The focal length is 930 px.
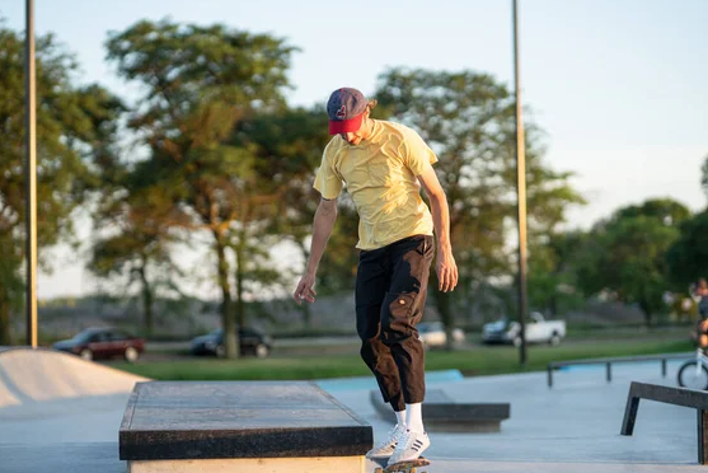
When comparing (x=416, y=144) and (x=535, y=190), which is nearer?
(x=416, y=144)

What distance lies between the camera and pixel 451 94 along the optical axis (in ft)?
132

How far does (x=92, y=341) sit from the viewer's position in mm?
38045

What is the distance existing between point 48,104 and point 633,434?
30.9 meters

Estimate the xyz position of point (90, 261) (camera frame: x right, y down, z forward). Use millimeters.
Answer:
(-10520, 991, 37250)

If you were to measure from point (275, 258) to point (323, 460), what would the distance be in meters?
34.0

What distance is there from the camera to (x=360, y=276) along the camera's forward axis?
499cm

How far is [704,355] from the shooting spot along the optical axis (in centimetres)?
1538

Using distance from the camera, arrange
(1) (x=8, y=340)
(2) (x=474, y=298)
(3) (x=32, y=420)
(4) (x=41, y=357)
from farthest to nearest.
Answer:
(2) (x=474, y=298) → (1) (x=8, y=340) → (4) (x=41, y=357) → (3) (x=32, y=420)

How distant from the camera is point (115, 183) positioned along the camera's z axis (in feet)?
121

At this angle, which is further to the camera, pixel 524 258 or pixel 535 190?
pixel 535 190

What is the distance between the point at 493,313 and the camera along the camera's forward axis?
43.9 metres

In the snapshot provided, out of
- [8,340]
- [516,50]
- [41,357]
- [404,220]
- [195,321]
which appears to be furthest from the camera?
[195,321]

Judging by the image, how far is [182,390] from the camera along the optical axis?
6.78 metres

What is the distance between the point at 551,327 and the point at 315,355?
1789 centimetres

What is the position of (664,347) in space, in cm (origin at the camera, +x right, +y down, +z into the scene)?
(1171, 420, 3509)

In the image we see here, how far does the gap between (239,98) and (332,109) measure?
32.9m

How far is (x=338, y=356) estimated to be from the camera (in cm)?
4026

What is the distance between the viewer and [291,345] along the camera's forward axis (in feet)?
164

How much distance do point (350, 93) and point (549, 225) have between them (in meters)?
36.6

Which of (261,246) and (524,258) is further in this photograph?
(261,246)

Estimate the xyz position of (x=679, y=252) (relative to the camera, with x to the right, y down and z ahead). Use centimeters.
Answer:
(1374, 67, 3926)

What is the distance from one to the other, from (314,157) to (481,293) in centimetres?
1028
